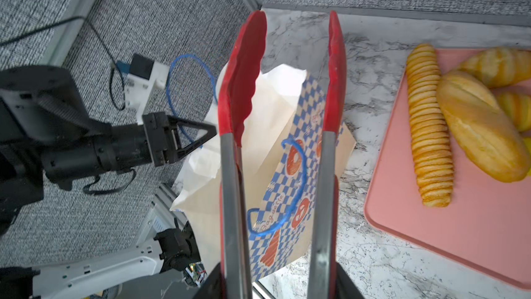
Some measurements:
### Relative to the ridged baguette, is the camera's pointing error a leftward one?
Yes.

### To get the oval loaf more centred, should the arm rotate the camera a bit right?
Yes.

